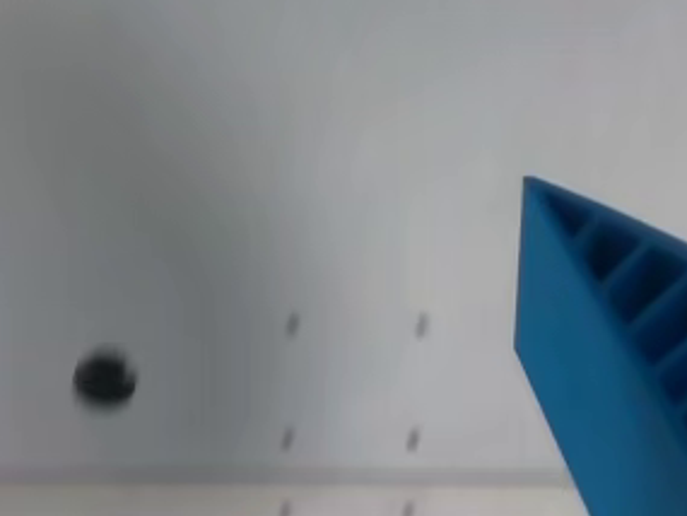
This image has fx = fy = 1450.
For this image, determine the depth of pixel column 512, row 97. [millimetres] 381mm
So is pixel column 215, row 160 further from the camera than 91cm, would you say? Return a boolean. False
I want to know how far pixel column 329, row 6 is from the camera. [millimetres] 366mm
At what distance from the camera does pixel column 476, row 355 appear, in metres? 0.414m
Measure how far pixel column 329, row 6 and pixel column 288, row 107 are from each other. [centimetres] 2.9cm
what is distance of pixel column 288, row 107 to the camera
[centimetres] 37.7cm
